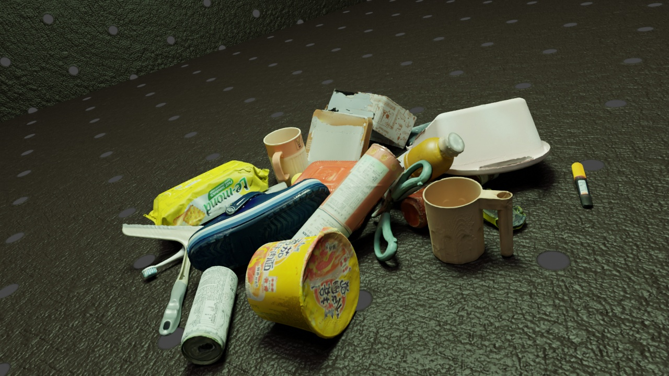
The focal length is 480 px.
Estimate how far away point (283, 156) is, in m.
0.992
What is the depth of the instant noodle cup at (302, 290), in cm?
65.4
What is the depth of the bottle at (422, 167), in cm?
82.8
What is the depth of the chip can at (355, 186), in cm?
76.7
